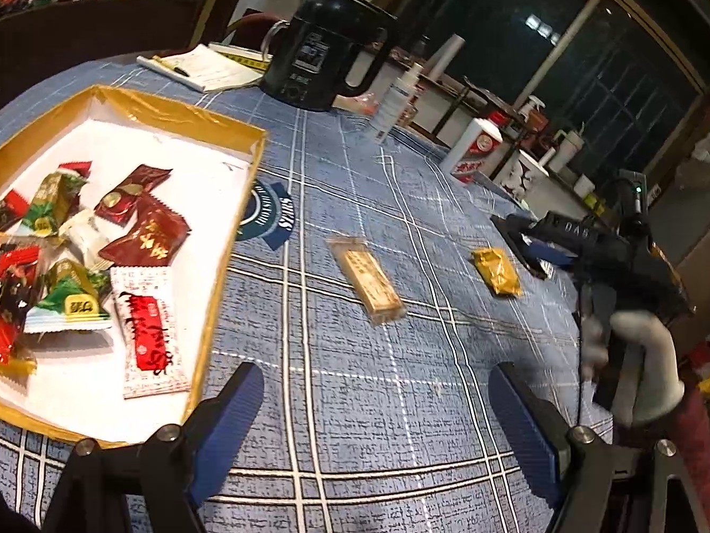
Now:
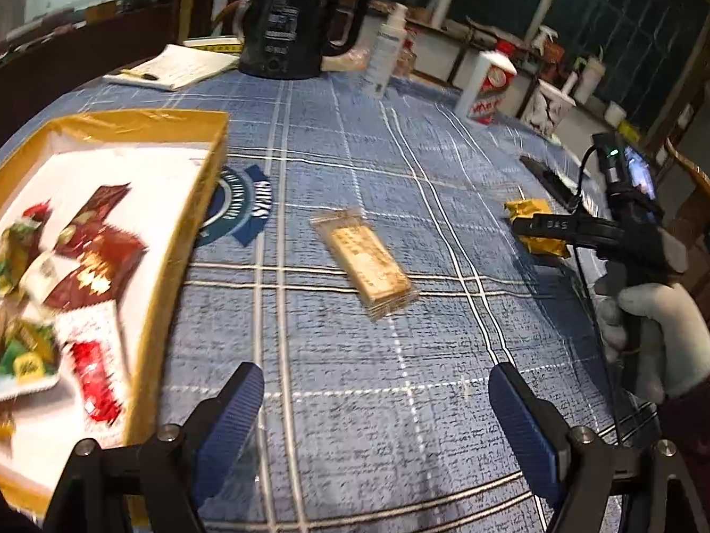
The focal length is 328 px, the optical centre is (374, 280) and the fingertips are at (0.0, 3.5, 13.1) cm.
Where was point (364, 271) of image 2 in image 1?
[368, 287]
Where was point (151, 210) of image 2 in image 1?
[192, 199]
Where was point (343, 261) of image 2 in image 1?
[351, 277]
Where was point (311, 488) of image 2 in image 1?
[325, 446]
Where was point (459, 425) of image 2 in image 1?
[434, 415]
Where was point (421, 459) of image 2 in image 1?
[406, 435]
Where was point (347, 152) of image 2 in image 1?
[352, 188]
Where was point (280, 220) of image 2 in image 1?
[301, 234]
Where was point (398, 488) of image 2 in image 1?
[389, 455]
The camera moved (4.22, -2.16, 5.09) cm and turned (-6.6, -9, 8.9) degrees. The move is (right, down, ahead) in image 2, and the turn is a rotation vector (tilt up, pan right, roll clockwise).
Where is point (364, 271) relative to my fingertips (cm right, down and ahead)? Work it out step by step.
Same point in image 1: (368, 287)
Lens distortion: small
With the camera's turn undone = (368, 287) rotated by (6.6, 9, -8.9) degrees = (418, 246)
Disparity in x = 418 - 364 = 54 px
Pixels from centre = 418 - 374 = 44 px
Depth = (focal length * move right - pixels from centre * move ahead) / disparity = (328 * 4.22 - 44 * 5.09) / 54 = (1384.16 - 223.96) / 54 = 1160.2 / 54 = 21.5 cm
Right of the camera = (x - centre x) * depth / focal length = (364 - 374) * 21.5 / 328 = -0.7 cm
Down from the camera = (y - centre y) * depth / focal length = (271 - 280) * 21.5 / 328 = -0.6 cm
Offset = (right, down, depth) - fingertips = (-0.7, -0.6, 21.5) - (0.0, 3.5, 13.1) = (-0.7, -4.1, 8.4) cm
Between the fingers? no
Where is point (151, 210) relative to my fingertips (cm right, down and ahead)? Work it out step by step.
Same point in image 1: (192, 199)
Lens distortion: too large to triangulate
Depth ≈ 20.0 cm
Right of the camera ≈ -16.8 cm
Down from the camera ≈ -5.2 cm
Offset = (right, down, depth) - fingertips = (-16.8, -5.2, 20.0) - (0.0, 3.5, 13.1) = (-16.8, -8.7, 6.9) cm
Between the fingers? no
